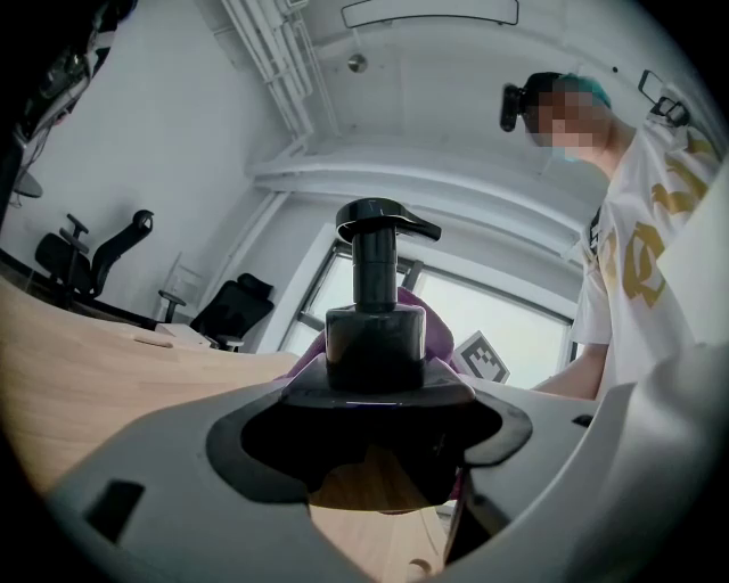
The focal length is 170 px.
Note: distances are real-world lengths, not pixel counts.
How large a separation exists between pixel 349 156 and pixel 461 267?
4.085 feet

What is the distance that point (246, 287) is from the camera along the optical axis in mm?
1348

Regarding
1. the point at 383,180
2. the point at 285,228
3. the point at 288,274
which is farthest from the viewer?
the point at 285,228

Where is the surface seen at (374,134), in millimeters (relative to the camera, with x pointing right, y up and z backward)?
(34, 2095, -1818)

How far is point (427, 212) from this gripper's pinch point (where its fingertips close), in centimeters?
143.9

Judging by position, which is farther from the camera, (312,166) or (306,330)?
(306,330)

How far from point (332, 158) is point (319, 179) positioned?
1.029ft

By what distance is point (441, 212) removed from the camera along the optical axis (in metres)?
1.213

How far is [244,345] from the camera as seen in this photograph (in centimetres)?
130.6

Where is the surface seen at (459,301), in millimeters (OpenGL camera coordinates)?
(789, -80, -1448)

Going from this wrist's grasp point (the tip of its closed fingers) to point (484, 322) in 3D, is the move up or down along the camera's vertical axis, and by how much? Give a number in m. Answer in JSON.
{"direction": "down", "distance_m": 0.214}

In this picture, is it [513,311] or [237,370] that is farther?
[513,311]

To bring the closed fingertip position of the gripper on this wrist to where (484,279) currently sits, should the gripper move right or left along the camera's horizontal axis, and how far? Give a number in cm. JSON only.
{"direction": "right", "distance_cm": 96.5}

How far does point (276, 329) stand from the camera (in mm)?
1446

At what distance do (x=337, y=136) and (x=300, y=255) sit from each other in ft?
6.082

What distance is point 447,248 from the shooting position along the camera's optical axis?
1.261 metres

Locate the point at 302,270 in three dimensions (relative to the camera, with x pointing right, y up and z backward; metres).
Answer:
(-0.654, 0.207, -1.556)

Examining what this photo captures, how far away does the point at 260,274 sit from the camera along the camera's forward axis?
1.581 metres

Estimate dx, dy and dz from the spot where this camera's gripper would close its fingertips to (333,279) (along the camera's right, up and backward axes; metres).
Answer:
(-0.413, 0.188, -1.678)

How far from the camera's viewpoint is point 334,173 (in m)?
1.362

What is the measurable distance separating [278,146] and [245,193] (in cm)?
82.3

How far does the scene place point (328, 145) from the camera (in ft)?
6.424

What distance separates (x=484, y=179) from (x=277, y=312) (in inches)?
71.98

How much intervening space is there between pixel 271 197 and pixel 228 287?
1.136 meters

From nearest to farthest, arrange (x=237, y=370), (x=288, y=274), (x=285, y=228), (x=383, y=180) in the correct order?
1. (x=237, y=370)
2. (x=383, y=180)
3. (x=288, y=274)
4. (x=285, y=228)

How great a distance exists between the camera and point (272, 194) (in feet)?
5.552
